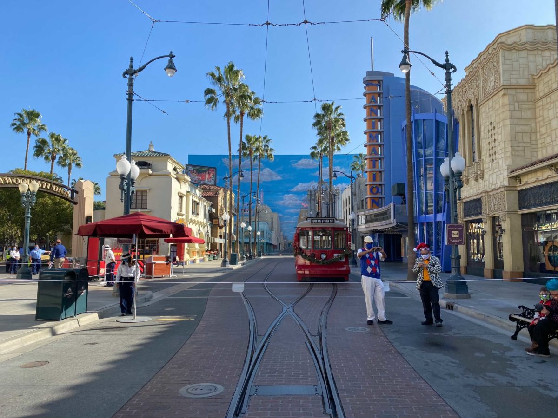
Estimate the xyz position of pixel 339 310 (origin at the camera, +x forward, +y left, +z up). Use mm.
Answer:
(11234, -1646, -2789)

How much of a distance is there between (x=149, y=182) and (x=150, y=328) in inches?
1076

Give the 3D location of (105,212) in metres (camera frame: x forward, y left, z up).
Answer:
(35.72, 15.05, -0.26)

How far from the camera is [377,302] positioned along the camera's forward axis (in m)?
9.29

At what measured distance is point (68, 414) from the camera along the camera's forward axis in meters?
4.38

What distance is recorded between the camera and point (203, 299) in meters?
13.7

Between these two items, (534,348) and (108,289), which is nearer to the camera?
(534,348)

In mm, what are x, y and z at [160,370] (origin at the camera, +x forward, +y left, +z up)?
(5949, 1719, -2339)

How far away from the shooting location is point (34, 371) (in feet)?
19.4

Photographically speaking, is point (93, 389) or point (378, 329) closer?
point (93, 389)

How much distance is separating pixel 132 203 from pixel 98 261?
619 inches

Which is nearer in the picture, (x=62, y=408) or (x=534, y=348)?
(x=62, y=408)

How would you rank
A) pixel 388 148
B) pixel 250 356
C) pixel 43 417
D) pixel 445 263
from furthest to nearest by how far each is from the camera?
pixel 388 148, pixel 445 263, pixel 250 356, pixel 43 417

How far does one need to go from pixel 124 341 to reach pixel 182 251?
88.6ft

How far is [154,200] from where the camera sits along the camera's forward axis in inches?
1356

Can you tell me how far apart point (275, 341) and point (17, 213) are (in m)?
37.4

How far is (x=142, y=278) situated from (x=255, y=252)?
38.7 m

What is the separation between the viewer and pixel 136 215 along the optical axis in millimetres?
11984

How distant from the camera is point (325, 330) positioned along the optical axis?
862cm

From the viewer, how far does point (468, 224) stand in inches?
923

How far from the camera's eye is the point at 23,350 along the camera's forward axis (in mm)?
7152

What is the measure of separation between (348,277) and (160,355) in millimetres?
13717

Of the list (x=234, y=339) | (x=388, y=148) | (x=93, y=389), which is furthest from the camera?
(x=388, y=148)
